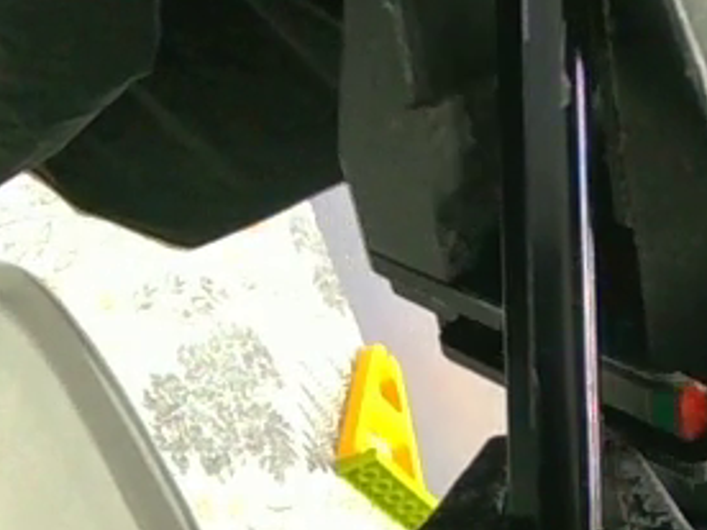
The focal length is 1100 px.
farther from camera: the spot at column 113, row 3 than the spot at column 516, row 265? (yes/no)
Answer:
Yes
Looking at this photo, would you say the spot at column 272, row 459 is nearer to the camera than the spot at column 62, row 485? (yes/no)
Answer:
No
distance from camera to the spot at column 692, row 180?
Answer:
11.3 cm, roughly.
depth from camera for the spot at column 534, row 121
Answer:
Depth: 10.3 cm.
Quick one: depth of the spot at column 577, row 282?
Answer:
Maybe 10.2 cm.
